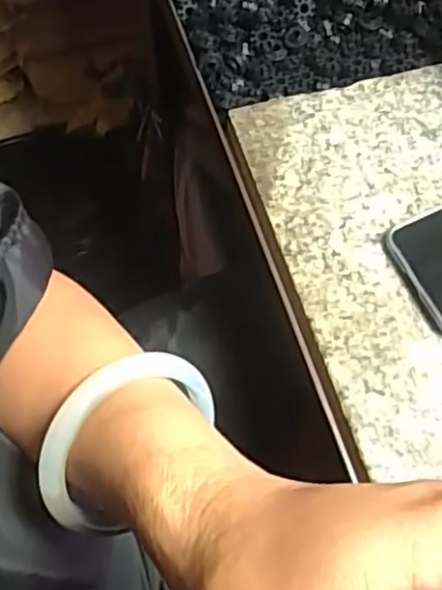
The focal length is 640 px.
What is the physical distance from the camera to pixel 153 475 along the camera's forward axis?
0.654ft

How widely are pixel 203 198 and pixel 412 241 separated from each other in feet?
2.27

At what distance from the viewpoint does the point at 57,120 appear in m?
1.29

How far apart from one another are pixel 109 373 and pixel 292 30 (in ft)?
1.12

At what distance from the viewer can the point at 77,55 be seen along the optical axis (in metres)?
1.18

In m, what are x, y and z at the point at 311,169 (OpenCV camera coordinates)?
(0.060, -0.085, 0.419)

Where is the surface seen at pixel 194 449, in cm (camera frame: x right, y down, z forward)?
(-0.8, 4.5, 20.4)

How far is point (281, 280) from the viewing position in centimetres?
39.0

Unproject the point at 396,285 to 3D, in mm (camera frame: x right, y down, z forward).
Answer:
(103, -8, 383)

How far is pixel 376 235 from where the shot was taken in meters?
0.40

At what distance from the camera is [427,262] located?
0.38 m

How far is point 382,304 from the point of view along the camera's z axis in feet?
1.24

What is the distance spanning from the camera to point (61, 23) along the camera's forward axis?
109.2cm

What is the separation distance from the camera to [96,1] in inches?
41.44

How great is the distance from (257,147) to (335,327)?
0.14 m
